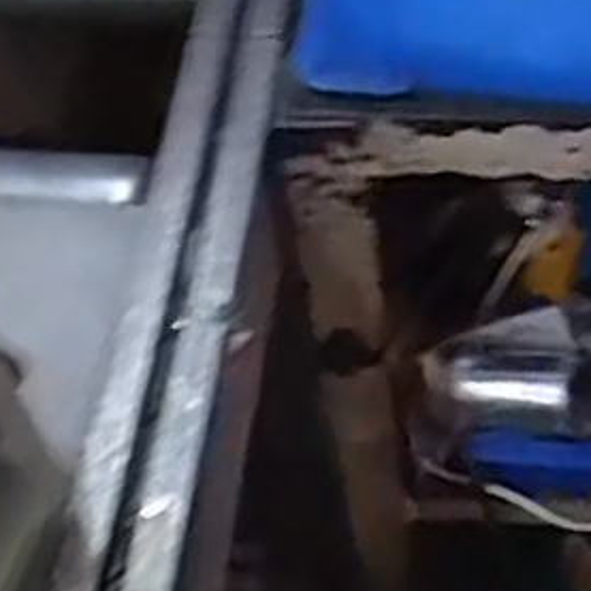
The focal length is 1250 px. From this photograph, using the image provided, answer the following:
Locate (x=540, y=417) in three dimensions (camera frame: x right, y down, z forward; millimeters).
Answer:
(149, 74, 758)

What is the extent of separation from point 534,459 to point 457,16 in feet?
1.232

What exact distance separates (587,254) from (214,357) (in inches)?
17.38

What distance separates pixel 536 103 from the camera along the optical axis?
49.0 cm

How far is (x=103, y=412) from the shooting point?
0.462 m

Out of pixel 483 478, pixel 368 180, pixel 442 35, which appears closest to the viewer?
pixel 442 35

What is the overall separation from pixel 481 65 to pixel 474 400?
330 millimetres

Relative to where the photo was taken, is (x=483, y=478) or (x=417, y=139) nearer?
(x=417, y=139)

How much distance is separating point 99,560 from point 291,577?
69.4cm

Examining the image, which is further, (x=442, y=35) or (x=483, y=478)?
(x=483, y=478)

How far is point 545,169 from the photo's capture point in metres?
0.519

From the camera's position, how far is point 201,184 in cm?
51.4

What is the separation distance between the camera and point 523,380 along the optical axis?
76.3cm

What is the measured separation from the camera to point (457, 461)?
76.7cm

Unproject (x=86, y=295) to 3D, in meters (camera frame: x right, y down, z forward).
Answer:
(-0.082, -0.001, 0.510)

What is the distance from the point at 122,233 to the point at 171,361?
7.3 centimetres

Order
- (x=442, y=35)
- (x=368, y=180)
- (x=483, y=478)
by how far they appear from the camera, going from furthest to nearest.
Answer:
(x=483, y=478) → (x=368, y=180) → (x=442, y=35)

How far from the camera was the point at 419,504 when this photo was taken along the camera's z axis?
32.85 inches

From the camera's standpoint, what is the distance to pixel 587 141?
1.652ft

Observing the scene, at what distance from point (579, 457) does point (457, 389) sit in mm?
84

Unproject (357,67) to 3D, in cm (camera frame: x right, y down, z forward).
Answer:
(2.4, -9.1, 49.5)

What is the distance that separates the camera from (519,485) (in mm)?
782
